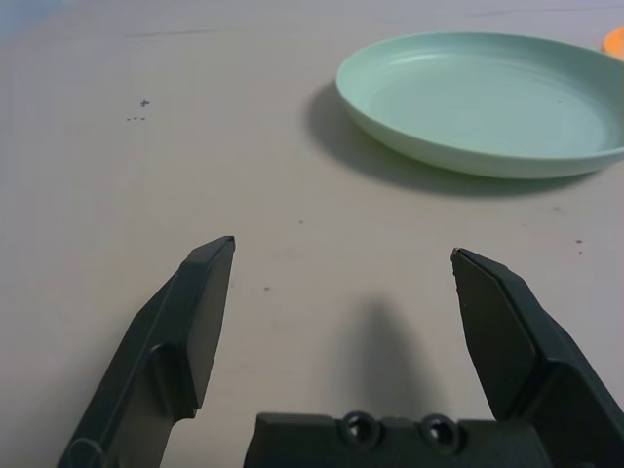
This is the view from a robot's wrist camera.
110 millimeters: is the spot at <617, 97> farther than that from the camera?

Yes.

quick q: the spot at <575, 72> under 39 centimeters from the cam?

Yes.

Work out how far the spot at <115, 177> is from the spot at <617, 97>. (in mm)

Approx. 313 millimeters.

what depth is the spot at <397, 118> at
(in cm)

Approx. 25.1 centimeters.

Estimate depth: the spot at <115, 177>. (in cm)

Approx. 22.9 centimeters.

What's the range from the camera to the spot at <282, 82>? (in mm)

Approx. 309 millimeters.

